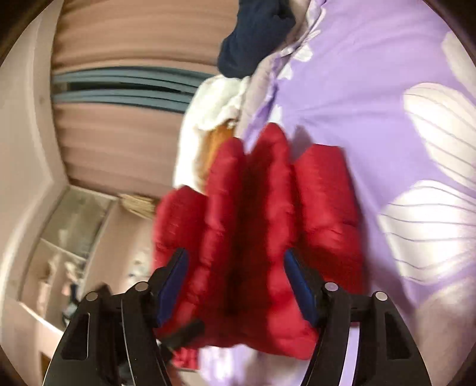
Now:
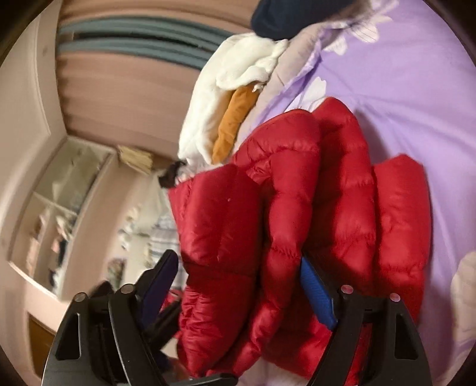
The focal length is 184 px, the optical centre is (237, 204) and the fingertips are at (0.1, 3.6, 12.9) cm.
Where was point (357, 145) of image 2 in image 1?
[281, 152]
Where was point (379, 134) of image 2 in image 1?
[311, 139]
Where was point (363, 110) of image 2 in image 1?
[302, 124]
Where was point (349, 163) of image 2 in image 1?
[275, 167]
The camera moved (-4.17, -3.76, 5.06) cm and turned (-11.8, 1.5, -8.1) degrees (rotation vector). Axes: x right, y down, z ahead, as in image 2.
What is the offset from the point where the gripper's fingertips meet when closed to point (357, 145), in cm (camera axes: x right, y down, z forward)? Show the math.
Match in image 1: (281, 152)
Lens distortion: too large to triangulate
Depth: about 11.1 cm
Right of the camera: about 9.0 cm
Down from the camera: about -4.4 cm
From the fingertips = (right, down, depth) - fingertips = (9.0, -4.4, 11.1) - (0.1, 3.6, 12.9) = (8.9, -8.0, -1.8) cm
Between the fingers? no
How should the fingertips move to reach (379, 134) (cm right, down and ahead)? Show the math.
Match in image 1: (311, 139)
Lens distortion: too large to triangulate
Depth: about 13.8 cm
Right of the camera: about 14.7 cm
Down from the camera: about -7.2 cm
From the fingertips = (right, down, depth) - fingertips = (14.7, -7.2, 13.8) - (0.1, 3.6, 12.9) = (14.6, -10.8, 0.9) cm
Between the fingers? no
